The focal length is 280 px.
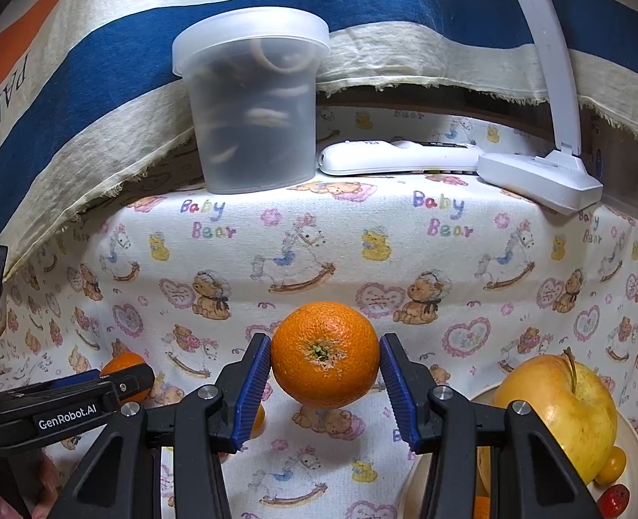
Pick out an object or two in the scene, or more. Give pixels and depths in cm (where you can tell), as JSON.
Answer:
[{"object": "yellow-red apple", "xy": [558, 414]}, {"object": "cream plate", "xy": [410, 490], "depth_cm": 9.6}, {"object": "frosted tub", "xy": [254, 114], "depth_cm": 13.4}, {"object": "white remote", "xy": [397, 159], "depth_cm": 17.3}, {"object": "small yellow fruit", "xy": [612, 465]}]

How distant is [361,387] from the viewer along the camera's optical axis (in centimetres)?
10.2

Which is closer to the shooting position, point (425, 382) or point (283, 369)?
point (425, 382)

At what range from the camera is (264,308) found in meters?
0.165

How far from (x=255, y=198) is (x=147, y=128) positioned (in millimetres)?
95

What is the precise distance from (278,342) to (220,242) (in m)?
0.071

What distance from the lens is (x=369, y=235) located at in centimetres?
14.2

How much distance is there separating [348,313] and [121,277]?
0.171 m

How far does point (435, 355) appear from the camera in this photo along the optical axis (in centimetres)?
16.9

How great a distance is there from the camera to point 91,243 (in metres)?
0.159

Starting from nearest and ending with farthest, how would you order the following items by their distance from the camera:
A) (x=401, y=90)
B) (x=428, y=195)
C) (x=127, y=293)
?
(x=428, y=195)
(x=127, y=293)
(x=401, y=90)

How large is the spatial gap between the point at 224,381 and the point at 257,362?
0.050 ft

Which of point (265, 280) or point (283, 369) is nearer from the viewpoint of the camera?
point (283, 369)

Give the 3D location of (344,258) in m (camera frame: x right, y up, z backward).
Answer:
(0.014, 0.000, -0.148)

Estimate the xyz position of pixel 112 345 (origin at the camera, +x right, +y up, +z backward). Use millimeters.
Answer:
(-193, -77, -194)

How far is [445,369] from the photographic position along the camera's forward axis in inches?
6.76

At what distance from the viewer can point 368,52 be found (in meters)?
0.140

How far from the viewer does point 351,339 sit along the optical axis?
0.106 m
